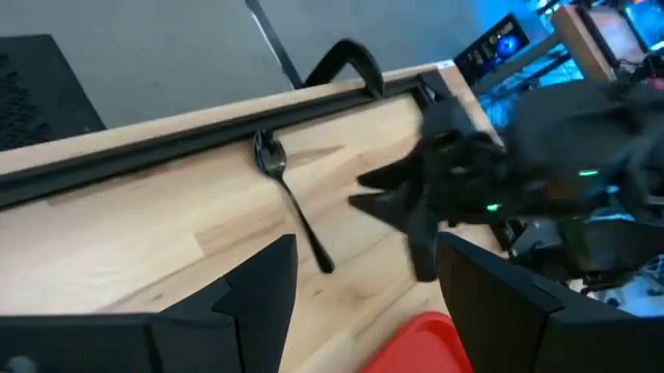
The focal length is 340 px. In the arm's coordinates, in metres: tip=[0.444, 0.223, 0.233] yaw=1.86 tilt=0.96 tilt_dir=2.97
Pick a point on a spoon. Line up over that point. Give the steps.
Spoon: at (268, 148)
Where the gripper would land: (199, 317)
Gap right in the picture ≈ 0.036 m
Gap up in the picture ≈ 0.172 m
Picture right, in the arm's axes = (cos(yaw), sin(yaw)) = (cos(1.86), sin(1.86)) = (-0.285, 0.958)
Picture up, in the arm's axes = (-sin(yaw), cos(yaw)) = (-0.958, -0.285)
Move = gap right · picture right + gap up · picture up = 0.036 · (-0.285, 0.958) + 0.172 · (-0.958, -0.285) = (-0.175, -0.015) m
Goal = tip + move = (0.444, 0.223) + (-0.175, -0.015) = (0.269, 0.208) m
Length of the move = √((-0.175)² + (-0.015)²) = 0.176 m
Already lined up (within 0.02 m)? 0.176 ≥ 0.02, so no
